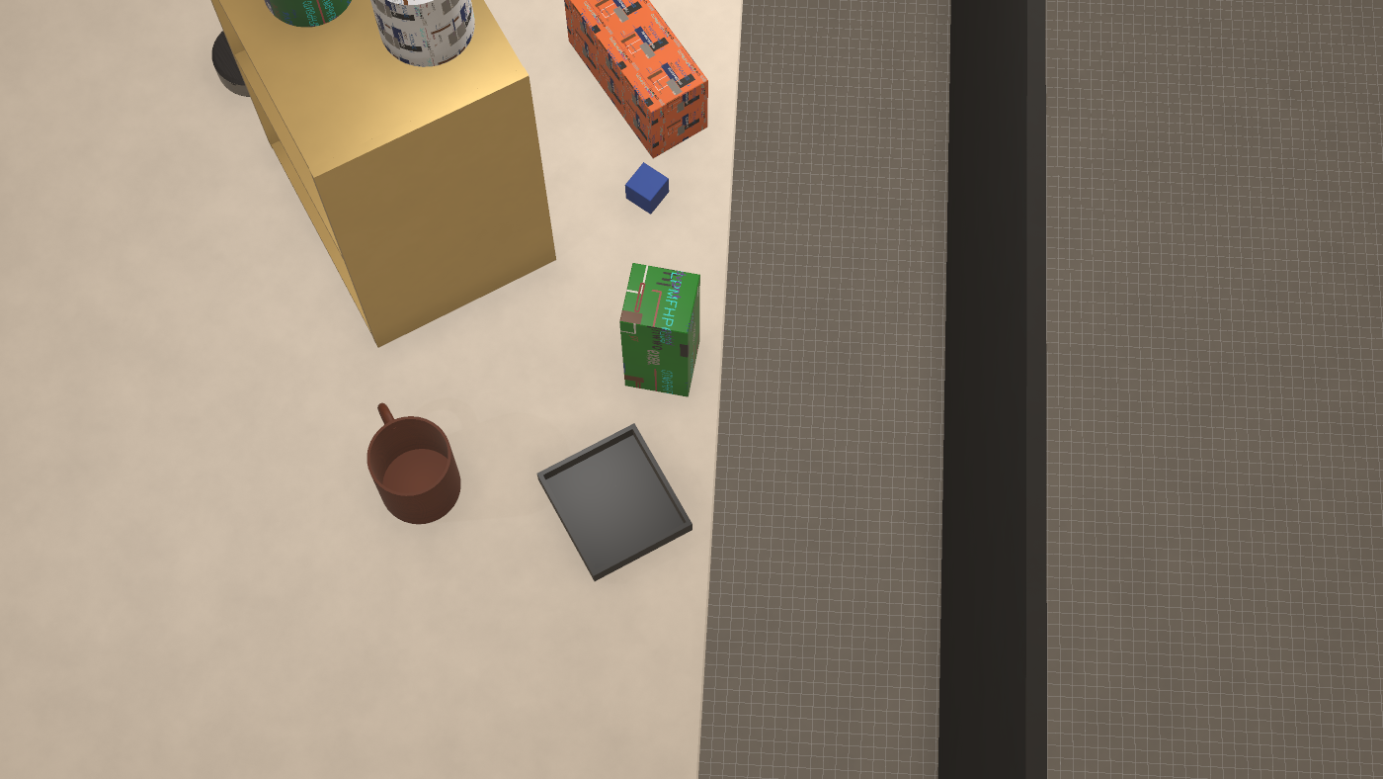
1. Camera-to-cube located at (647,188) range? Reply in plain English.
2.3 m or so.
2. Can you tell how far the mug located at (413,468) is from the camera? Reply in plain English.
Approximately 2.2 m.
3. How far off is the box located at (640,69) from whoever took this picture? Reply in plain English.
The depth is 2.3 m.
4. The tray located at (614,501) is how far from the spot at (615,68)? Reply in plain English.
Around 0.5 m, point to point.
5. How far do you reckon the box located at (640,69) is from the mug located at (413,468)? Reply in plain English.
Straight line: 0.5 m.
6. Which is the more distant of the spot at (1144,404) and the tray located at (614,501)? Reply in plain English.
The spot at (1144,404) is further.
